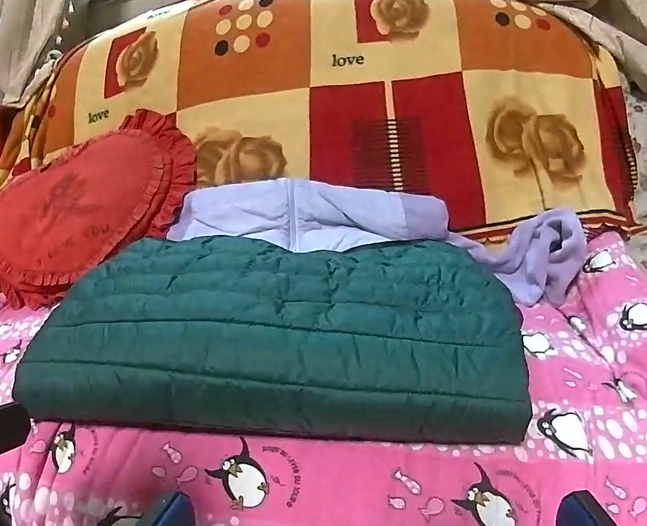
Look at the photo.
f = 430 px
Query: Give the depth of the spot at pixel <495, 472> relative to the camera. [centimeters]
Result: 28.3 centimeters
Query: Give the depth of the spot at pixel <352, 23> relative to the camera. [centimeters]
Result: 72.0 centimeters
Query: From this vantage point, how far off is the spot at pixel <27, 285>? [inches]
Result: 23.6 inches
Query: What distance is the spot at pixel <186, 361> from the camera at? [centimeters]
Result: 30.5 centimeters
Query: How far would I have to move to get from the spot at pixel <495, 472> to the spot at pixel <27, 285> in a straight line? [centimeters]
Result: 71.9 centimeters
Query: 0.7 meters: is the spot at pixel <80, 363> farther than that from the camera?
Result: no
